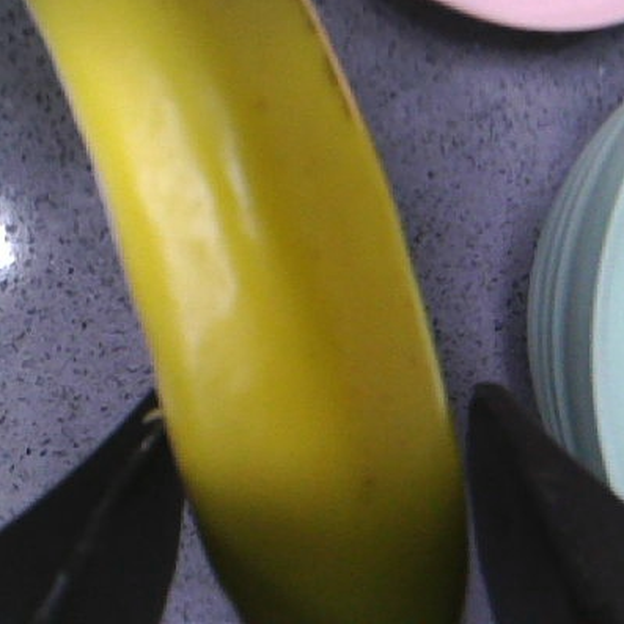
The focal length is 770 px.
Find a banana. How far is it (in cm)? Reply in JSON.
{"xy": [247, 195], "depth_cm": 8.6}
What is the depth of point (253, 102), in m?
0.088
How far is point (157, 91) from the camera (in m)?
0.087
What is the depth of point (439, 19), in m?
0.270
